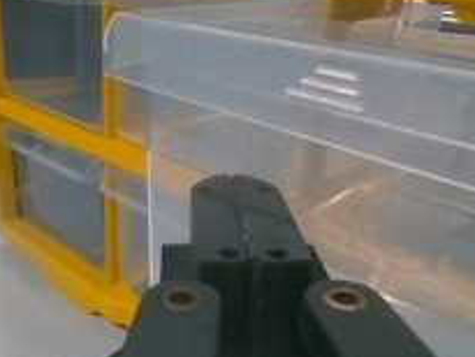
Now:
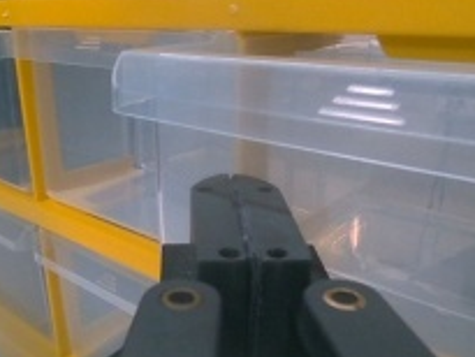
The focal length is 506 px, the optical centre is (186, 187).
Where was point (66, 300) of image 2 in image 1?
[120, 232]
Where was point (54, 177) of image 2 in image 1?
[126, 118]
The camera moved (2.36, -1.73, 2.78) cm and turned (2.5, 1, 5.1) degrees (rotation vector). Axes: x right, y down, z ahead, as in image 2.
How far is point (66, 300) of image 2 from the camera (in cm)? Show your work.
Match in image 1: (120, 232)
Lens distortion: small
With the camera's turn undone = (120, 232) rotated by (-2.5, -1, -5.1) degrees = (116, 261)
Disparity in x = 116 - 66 = 50 px
Pixels from centre = 116 - 186 = -70 px
Depth = (focal length · move right - pixels from centre · move ahead) / disparity = (506 · 2.36 - (-70) · 2.78) / 50 = (1194.16 - (-194.6)) / 50 = 1388.76 / 50 = 27.8 cm
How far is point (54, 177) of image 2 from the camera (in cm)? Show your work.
Match in image 1: (126, 118)
Lens distortion: small
With the camera's turn undone = (126, 118) rotated by (-2.5, -1, -5.1) degrees = (112, 146)
Disparity in x = 112 - 54 = 58 px
Pixels from centre = 112 - 186 = -74 px
Depth = (focal length · move right - pixels from centre · move ahead) / disparity = (506 · 2.36 - (-74) · 2.78) / 58 = (1194.16 - (-205.72)) / 58 = 1399.88 / 58 = 24.1 cm
